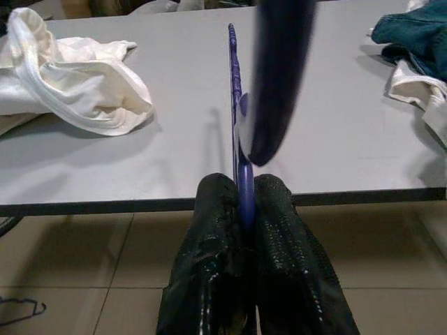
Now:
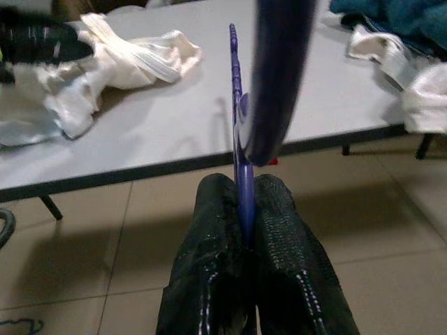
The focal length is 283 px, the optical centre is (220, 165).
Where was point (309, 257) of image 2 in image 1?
on the gripper
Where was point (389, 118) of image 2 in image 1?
[428, 179]
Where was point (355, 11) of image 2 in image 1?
[400, 46]
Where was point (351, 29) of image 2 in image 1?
[393, 64]
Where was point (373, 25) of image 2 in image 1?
[418, 64]
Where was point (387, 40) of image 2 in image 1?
[432, 85]
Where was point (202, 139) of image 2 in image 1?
hidden
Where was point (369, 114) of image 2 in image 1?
[405, 170]
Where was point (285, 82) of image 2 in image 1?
on the gripper
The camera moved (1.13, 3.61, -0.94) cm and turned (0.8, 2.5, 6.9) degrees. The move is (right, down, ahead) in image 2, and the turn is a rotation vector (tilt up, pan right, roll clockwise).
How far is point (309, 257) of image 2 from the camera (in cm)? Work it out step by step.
Match in image 1: it moves with the camera, so can't triangulate
Depth by eye ≈ 5.8 cm
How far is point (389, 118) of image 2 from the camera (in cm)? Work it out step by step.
Match in image 1: (428, 179)
Lens distortion: small
Corrected for the turn = (428, 179) rotated by (-0.8, -2.5, -6.9) degrees = (410, 159)
Parallax in y = 159 - 118 = 41 px
Pixels from centre = 159 - 165 = -6 px
Depth = (focal length * move down - pixels from centre * move ahead) / parallax = (283 * 3.61 - (-6) * (-0.94)) / 41 = (1021.63 - 5.64) / 41 = 1015.99 / 41 = 24.8 cm
